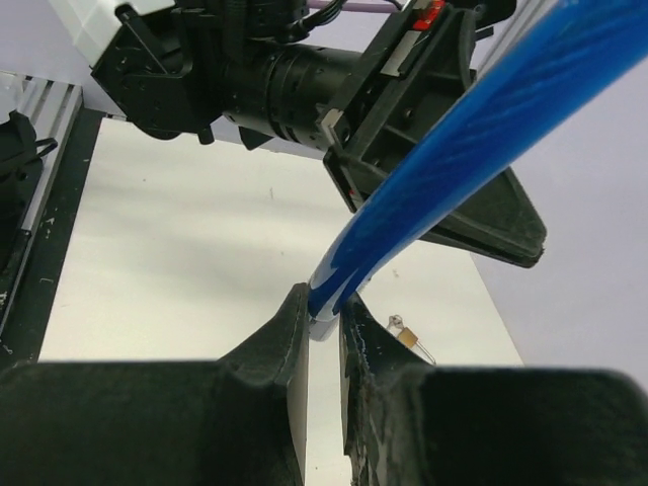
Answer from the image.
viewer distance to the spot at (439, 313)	0.68 metres.
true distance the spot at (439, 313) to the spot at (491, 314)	0.12 metres.
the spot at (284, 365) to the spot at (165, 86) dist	0.21 metres.
